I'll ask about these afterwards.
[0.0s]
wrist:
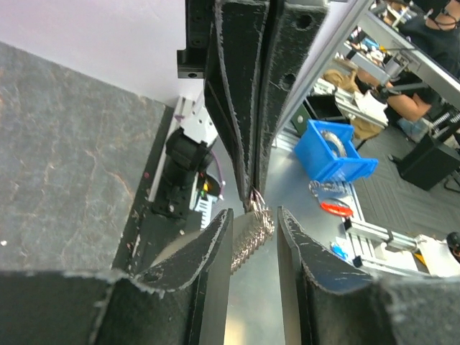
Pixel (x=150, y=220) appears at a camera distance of 596mm.
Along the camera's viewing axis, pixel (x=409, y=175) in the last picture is 2975mm out.
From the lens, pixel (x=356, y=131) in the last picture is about 1453mm away.
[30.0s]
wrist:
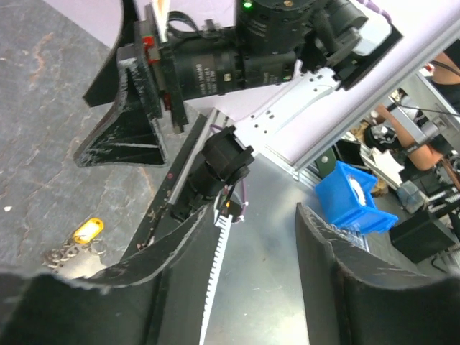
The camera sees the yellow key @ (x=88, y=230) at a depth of 445mm.
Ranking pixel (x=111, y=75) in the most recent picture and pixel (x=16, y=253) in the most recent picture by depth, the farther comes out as pixel (x=16, y=253) in the most recent picture.
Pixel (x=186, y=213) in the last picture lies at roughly 559mm from the camera.
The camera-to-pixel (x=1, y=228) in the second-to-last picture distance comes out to 489mm.
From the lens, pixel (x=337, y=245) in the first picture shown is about 749mm away.
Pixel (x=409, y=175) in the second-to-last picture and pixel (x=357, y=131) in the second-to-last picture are 1954mm apart.
